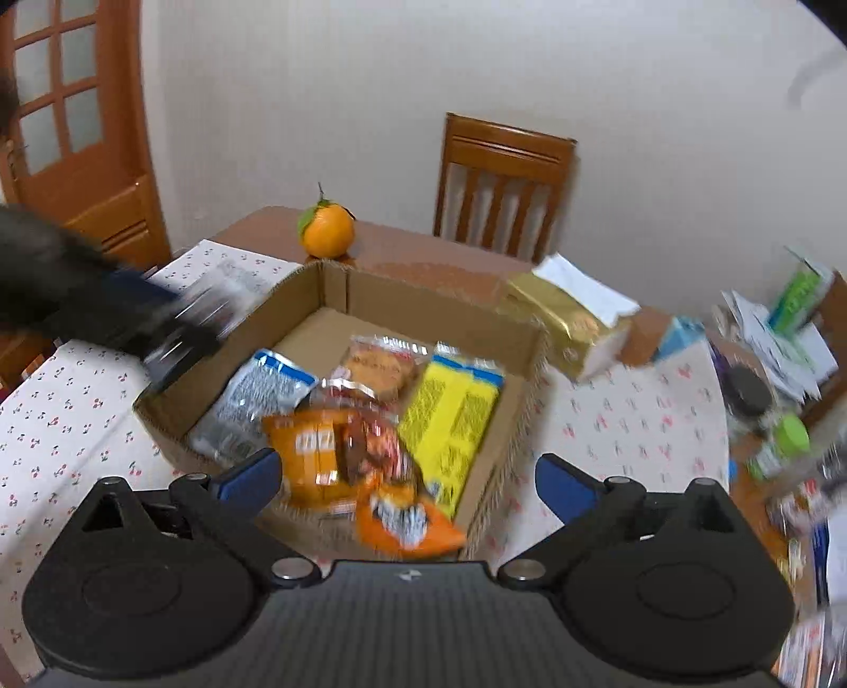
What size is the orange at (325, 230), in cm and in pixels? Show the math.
Physical size ≈ 7.9 cm
Edge pixels: (307, 251), (345, 209)
Apparent size = √((345 - 307)² + (251 - 209)²) = 57 px
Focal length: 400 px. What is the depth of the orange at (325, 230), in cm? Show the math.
Distance from the camera = focal length · physical size / apparent size = 400 · 7.9 / 57 = 55.4 cm
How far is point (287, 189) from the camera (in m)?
1.425
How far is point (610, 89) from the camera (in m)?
0.790
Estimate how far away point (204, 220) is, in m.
1.718
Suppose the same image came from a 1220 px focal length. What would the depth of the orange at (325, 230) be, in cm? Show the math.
Distance from the camera = focal length · physical size / apparent size = 1220 · 7.9 / 57 = 169.1 cm
